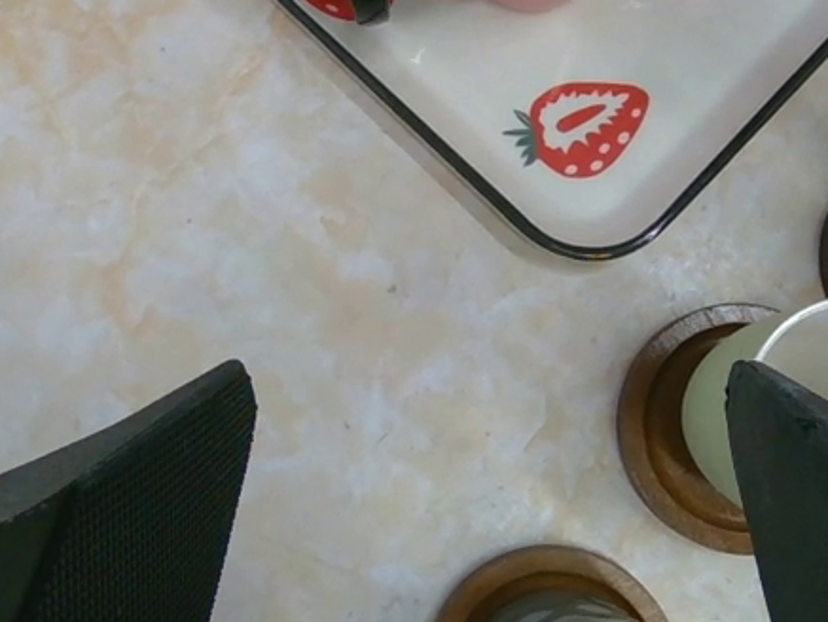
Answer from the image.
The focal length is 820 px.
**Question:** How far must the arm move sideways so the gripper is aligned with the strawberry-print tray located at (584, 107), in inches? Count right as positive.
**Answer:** 1.8

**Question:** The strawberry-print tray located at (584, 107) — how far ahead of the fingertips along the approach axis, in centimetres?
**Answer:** 23.0

